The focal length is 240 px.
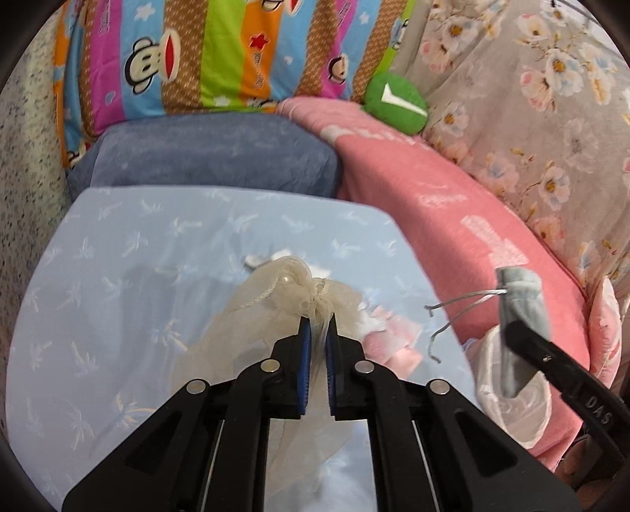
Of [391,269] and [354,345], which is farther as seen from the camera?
[391,269]

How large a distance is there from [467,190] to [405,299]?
0.64 m

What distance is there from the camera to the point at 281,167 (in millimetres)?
616

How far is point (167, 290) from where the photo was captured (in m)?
0.25

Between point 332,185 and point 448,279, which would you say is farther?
point 332,185

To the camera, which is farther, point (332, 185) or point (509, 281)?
point (332, 185)

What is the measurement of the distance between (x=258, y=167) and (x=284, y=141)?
0.15 meters

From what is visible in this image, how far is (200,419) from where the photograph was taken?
5.3cm

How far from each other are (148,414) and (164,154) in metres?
0.52

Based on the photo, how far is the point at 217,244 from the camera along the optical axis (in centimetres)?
31.7

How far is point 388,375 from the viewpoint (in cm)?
7.2

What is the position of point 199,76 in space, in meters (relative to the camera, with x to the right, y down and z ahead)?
(-0.392, -0.589, 0.548)

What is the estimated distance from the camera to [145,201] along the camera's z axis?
330 millimetres

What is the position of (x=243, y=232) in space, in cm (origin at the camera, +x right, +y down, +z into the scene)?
(-11.4, -3.6, 34.5)

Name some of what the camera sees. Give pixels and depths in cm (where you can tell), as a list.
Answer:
- grey floral cover [531,118]
- pale blue cushion [118,256]: 24.7 cm
- cream mesh pouch [283,292]

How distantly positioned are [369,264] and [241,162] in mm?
399

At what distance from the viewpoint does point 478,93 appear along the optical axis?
2.383 feet

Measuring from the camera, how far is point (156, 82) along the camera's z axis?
46.9cm
